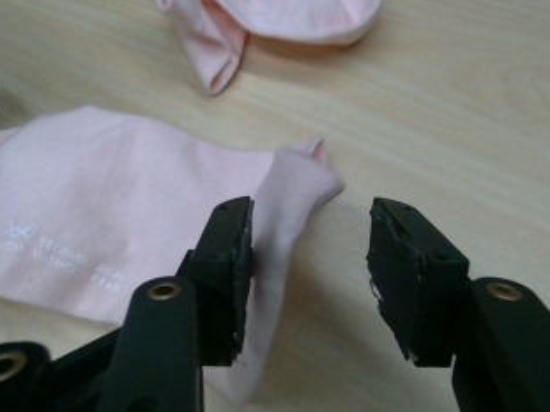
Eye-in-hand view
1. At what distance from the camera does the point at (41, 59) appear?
~209 millimeters
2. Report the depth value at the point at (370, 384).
~116 millimeters
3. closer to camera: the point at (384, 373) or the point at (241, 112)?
the point at (384, 373)
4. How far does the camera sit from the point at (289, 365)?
~121 millimeters
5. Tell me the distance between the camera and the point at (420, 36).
~186 millimeters
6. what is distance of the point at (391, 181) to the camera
~149 millimeters
